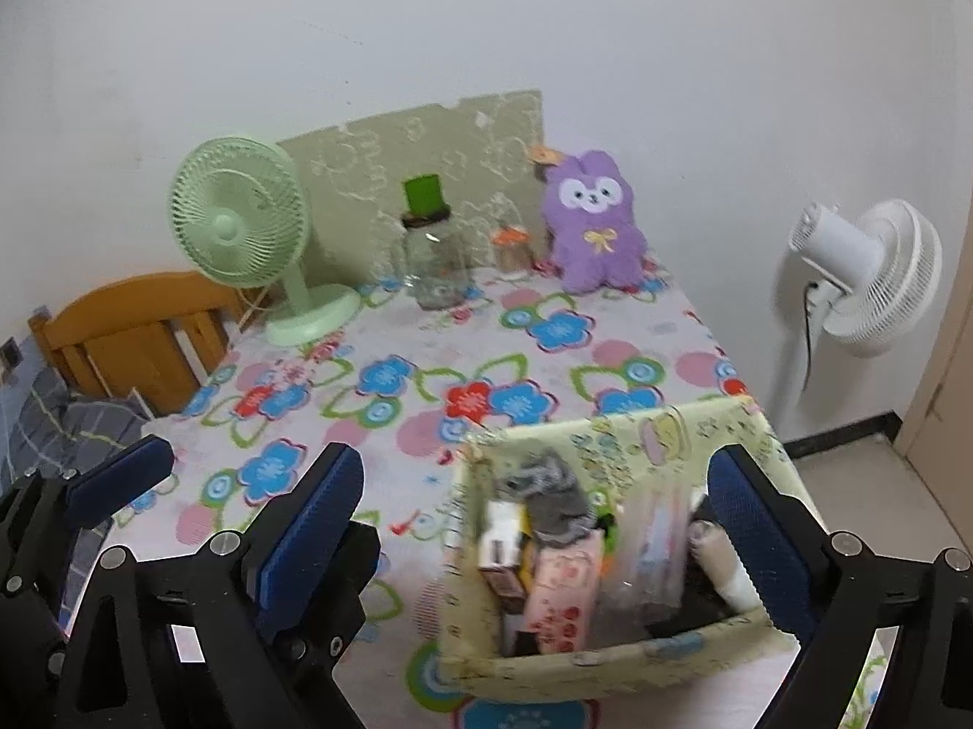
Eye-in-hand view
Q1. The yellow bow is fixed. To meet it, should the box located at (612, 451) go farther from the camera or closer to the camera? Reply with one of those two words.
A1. farther

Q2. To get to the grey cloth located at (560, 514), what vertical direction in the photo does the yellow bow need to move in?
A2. down

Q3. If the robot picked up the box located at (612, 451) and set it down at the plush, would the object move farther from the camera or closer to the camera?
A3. farther

